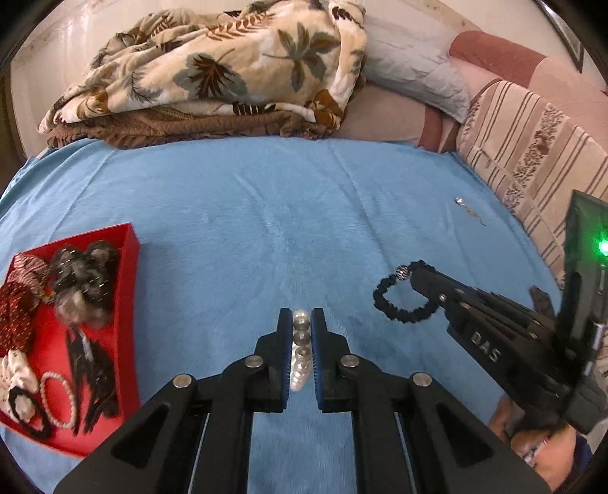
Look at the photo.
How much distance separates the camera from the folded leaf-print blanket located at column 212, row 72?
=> 11.9in
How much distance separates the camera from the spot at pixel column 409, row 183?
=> 15.6in
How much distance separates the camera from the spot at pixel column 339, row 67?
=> 13.6in
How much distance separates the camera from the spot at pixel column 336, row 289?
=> 9.2in
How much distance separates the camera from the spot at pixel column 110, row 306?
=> 6.3in
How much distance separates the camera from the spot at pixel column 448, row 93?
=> 16.1in
